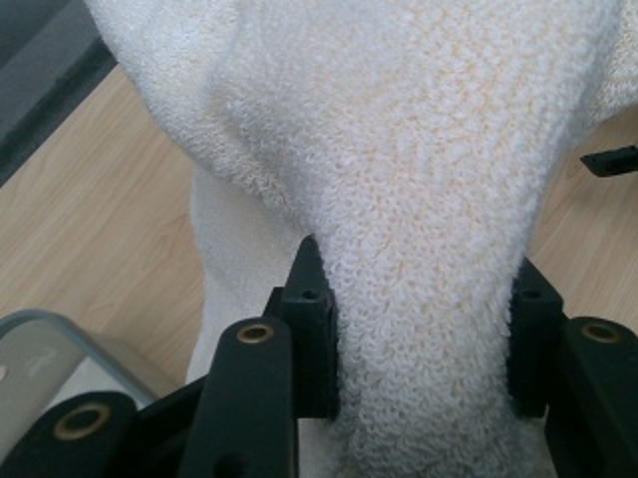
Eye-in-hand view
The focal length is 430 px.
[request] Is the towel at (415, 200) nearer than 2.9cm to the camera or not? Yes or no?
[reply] no
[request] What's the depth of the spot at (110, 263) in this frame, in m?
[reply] ~0.410m
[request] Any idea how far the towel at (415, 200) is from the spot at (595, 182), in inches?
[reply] ~14.1in
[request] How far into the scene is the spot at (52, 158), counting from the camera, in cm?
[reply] ~46.4cm
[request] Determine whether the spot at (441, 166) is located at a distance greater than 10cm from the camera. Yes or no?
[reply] no
